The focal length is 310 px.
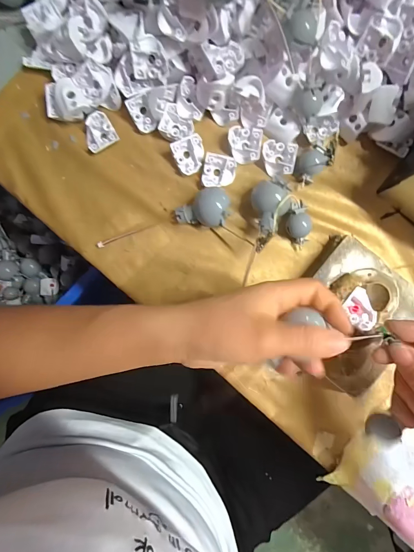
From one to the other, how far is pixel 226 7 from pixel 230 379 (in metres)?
0.34

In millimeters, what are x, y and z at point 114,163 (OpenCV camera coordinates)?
(-95, -115, 321)

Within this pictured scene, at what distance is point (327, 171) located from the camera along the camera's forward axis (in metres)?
0.31

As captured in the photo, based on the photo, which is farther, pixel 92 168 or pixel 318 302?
pixel 92 168

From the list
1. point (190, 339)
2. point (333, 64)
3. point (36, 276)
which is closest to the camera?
point (190, 339)

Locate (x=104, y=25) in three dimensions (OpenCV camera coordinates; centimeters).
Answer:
(-9.6, -23.5, 29.3)

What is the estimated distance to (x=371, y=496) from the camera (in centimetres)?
30.1

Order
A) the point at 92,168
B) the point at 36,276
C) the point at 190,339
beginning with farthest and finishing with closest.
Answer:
the point at 36,276 → the point at 92,168 → the point at 190,339

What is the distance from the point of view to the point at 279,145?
0.30 metres

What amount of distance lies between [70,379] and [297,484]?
308 millimetres

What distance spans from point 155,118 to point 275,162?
12.5 cm

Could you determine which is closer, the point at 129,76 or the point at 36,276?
the point at 129,76

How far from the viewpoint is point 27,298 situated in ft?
1.87

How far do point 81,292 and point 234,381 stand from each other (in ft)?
0.87

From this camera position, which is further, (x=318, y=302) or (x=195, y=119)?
(x=195, y=119)

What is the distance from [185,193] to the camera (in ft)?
1.04

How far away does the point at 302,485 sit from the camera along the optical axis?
1.247ft

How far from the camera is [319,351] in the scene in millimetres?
182

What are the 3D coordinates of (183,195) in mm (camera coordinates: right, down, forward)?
(-23, -82, 317)

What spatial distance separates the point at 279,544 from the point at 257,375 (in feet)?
3.61

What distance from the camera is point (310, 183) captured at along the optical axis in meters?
0.30

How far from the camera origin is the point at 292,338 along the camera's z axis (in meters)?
0.18

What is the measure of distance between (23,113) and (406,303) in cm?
41.9
